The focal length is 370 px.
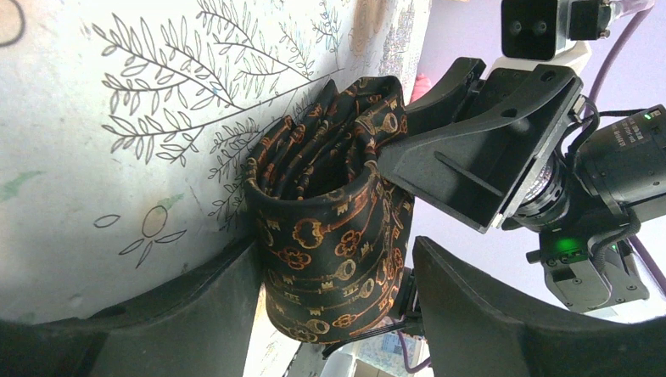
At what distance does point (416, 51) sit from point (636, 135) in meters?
0.330

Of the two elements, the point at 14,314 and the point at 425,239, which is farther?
the point at 425,239

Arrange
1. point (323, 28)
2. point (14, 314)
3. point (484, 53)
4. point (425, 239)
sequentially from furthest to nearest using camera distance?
point (484, 53)
point (323, 28)
point (425, 239)
point (14, 314)

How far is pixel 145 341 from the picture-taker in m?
0.062

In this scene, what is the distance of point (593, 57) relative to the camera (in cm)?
54.0

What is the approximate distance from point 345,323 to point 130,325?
9.4 centimetres

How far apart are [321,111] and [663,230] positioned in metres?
0.639

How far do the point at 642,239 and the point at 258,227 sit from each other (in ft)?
2.186

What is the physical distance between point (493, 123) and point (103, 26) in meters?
0.176

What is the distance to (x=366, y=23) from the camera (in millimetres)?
228

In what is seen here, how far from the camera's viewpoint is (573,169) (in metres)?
0.253

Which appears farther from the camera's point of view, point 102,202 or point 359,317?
point 359,317

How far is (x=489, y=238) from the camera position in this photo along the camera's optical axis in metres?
0.694

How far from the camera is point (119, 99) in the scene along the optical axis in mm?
73

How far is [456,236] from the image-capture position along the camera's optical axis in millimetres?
714

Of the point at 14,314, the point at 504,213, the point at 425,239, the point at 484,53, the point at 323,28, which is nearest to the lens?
the point at 14,314

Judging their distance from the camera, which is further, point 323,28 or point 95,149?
point 323,28

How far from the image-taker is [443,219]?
0.711 metres

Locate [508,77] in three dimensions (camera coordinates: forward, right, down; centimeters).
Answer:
(23.1, 11.3, -7.1)

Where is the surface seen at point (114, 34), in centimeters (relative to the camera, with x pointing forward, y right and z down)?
(6.9, -4.0, -2.8)

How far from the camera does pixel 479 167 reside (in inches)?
8.08

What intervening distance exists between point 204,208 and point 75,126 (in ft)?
0.160

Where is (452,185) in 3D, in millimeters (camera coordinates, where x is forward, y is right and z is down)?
(202, 67, -2)
